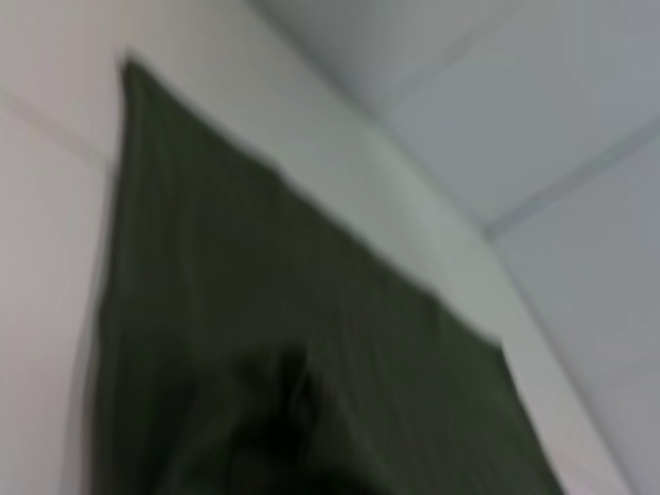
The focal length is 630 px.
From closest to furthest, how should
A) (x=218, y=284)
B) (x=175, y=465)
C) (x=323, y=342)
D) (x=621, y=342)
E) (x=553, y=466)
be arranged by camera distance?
(x=175, y=465), (x=218, y=284), (x=323, y=342), (x=553, y=466), (x=621, y=342)

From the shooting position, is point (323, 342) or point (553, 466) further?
point (553, 466)

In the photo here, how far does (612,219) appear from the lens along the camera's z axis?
1071 millimetres

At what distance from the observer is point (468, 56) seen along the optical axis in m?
0.945

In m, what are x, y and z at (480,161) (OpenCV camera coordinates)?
(0.268, -0.154, 1.074)

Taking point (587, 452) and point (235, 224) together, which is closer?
point (235, 224)

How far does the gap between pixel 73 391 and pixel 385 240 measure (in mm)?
462

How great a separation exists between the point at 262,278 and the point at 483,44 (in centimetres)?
70.2

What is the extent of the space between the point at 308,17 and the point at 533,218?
1.867 ft

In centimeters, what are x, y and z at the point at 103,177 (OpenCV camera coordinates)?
(-10.9, -3.7, 31.5)

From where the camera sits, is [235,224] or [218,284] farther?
[235,224]

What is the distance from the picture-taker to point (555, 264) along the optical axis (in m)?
1.102

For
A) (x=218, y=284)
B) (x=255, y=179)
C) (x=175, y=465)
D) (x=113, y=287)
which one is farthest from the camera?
(x=255, y=179)

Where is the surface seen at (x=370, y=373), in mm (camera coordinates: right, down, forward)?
(32, 82, 420)

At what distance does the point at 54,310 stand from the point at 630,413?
2.936ft

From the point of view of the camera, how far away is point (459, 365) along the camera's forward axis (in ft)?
1.928

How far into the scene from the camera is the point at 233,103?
541 mm

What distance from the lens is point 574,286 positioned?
1060mm

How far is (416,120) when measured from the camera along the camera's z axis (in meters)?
1.003

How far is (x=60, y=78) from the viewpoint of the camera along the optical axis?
1.119 feet

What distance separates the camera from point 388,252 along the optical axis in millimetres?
638

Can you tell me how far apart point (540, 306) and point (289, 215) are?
2.424ft

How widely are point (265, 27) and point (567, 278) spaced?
0.645 meters
